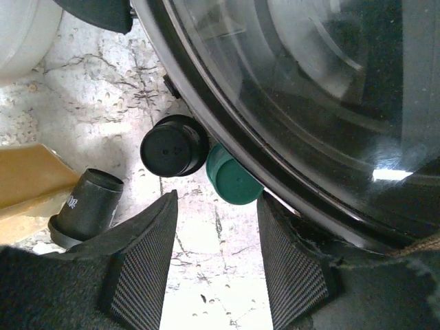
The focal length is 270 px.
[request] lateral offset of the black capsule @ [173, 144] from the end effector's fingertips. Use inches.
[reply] 0.7 in to the left
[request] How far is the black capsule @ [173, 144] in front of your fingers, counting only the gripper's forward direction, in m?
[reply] Roughly 0.010 m
